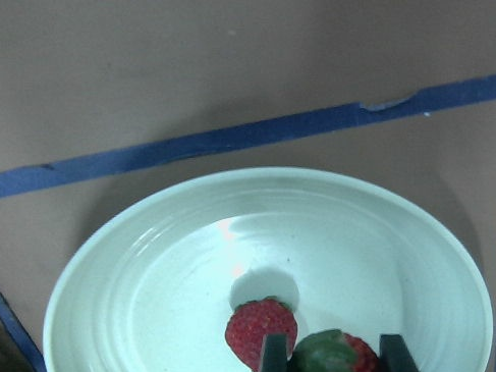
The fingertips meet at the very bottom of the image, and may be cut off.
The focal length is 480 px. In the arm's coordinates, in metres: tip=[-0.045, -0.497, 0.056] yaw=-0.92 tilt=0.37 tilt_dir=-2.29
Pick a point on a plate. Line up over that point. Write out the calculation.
Plate: at (362, 264)
Going straight down, the gripper lands at: (335, 358)
Error right in the picture: about 0.018 m
Error up in the picture: about -0.003 m
Picture right, in the arm's axes = (cos(yaw), sin(yaw)) = (cos(-0.92), sin(-0.92)) = (0.606, -0.796)
Picture up, in the arm's axes = (-sin(yaw), cos(yaw)) = (0.796, 0.606)
Move = error right * picture right + error up * picture up = 0.018 * (0.606, -0.796) + (-0.003) * (0.796, 0.606) = (0.009, -0.016) m
Target = tip + move = (-0.045, -0.497) + (0.009, -0.016) = (-0.036, -0.513) m
Length of the move = sqrt(0.009^2 + (-0.016)^2) = 0.018 m
Already lined up (within 0.02 m)? 0.018 < 0.02, so yes
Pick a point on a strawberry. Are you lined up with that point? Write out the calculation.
Strawberry: at (332, 369)
Going straight down, the gripper lands at: (335, 358)
Error right in the picture: about -0.003 m
Error up in the picture: about 0.010 m (measured parallel to the ground, though from here the point appears below the landing spot)
Picture right, in the arm's axes = (cos(yaw), sin(yaw)) = (cos(-0.92), sin(-0.92)) = (0.606, -0.796)
Picture up, in the arm's axes = (-sin(yaw), cos(yaw)) = (0.796, 0.606)
Move = error right * picture right + error up * picture up = -0.003 * (0.606, -0.796) + 0.010 * (0.796, 0.606) = (0.006, 0.008) m
Target = tip + move = (-0.045, -0.497) + (0.006, 0.008) = (-0.039, -0.489) m
Length of the move = sqrt(0.006^2 + 0.008^2) = 0.010 m
Lined up (within 0.02 m)? 0.010 < 0.02, so yes
